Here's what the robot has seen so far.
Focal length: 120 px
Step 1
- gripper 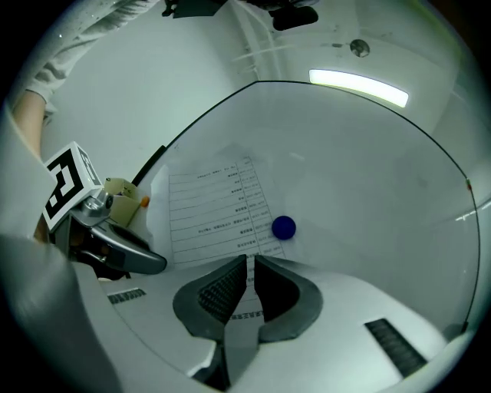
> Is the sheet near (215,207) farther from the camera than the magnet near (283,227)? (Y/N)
Y
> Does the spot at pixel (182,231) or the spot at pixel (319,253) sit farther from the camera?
spot at pixel (182,231)
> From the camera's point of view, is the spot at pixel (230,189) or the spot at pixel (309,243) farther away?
spot at pixel (230,189)
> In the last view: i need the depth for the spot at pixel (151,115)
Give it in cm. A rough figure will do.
29
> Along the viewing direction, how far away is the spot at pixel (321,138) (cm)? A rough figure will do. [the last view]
19
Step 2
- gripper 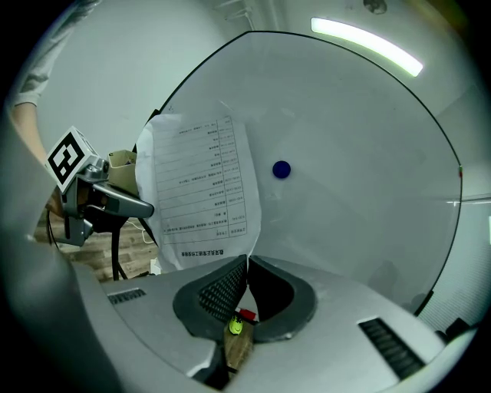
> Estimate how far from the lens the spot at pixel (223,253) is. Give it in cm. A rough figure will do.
20
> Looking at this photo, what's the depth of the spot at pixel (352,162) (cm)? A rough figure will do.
17
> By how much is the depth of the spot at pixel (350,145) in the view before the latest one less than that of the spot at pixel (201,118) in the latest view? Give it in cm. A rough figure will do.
6
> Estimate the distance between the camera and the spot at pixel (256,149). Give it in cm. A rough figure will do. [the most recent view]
21
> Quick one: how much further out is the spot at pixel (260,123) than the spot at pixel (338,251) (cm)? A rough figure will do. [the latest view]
4
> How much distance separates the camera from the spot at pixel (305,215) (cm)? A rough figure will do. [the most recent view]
18
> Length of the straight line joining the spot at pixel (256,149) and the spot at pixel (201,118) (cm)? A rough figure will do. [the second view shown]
16
